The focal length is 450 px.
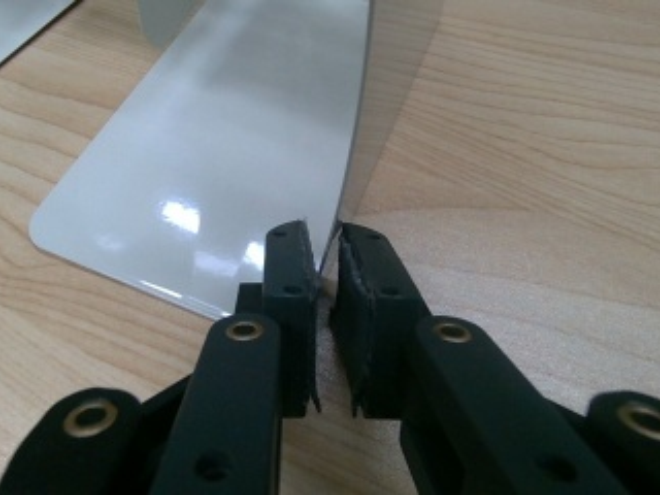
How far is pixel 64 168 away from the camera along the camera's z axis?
5.22 inches

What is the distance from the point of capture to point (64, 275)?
0.11 m

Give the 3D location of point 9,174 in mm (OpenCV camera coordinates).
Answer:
(-101, -23, 131)

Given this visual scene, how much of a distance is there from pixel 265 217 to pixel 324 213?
1.7 centimetres

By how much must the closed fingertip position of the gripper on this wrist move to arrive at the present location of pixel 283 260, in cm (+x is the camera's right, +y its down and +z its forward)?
(-0.6, -0.4, -2.8)

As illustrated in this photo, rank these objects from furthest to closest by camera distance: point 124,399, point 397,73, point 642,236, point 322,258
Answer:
point 397,73 → point 642,236 → point 322,258 → point 124,399

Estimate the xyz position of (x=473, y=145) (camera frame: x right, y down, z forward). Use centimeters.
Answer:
(4.3, -3.1, 14.0)

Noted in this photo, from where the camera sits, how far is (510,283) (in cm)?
11.7

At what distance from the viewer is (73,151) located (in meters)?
0.14

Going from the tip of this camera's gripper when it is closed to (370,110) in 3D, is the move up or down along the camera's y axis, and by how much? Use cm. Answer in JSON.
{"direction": "up", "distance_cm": 5.1}

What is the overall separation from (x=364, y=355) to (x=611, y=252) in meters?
0.08

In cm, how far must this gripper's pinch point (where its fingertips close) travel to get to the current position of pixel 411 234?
2.8

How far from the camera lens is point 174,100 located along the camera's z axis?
14.7 centimetres

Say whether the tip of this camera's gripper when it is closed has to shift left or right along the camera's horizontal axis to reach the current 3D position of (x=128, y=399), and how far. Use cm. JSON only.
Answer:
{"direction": "left", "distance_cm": 2.4}

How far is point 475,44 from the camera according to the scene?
0.16 m

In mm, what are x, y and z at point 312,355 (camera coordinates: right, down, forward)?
(-3, 19, 79)

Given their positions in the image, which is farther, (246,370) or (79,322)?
(79,322)

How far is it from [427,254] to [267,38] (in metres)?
0.10

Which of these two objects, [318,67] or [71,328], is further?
[318,67]

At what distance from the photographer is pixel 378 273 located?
0.08m

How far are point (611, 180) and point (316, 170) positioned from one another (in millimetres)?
83

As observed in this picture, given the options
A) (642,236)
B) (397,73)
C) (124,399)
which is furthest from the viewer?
(397,73)

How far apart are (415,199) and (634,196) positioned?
6.0 cm

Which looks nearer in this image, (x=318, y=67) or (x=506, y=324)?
(x=506, y=324)

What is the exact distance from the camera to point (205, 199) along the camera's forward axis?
12.7 centimetres

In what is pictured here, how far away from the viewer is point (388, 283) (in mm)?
78

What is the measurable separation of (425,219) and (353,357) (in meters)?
0.06
